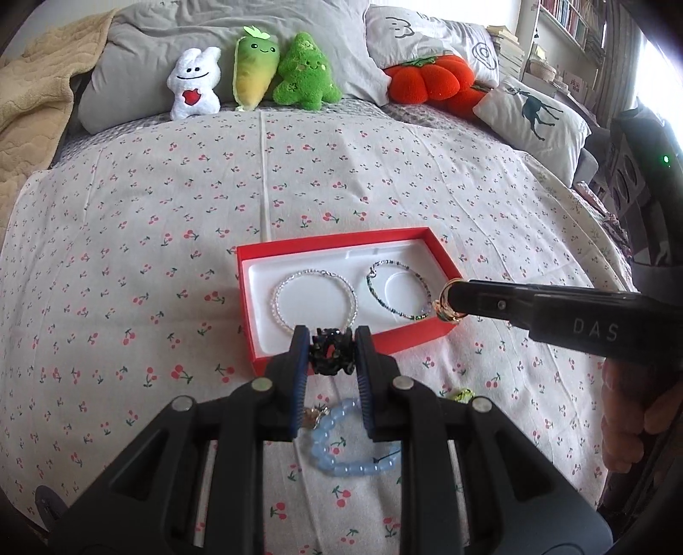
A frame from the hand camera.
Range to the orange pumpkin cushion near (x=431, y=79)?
0.599 m

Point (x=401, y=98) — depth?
0.675 m

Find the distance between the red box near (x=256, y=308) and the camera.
0.182 m

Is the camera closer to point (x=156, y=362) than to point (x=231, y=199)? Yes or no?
yes

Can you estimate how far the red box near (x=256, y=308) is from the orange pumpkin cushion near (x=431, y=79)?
0.814 m

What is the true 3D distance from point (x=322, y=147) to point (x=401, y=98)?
0.518 m

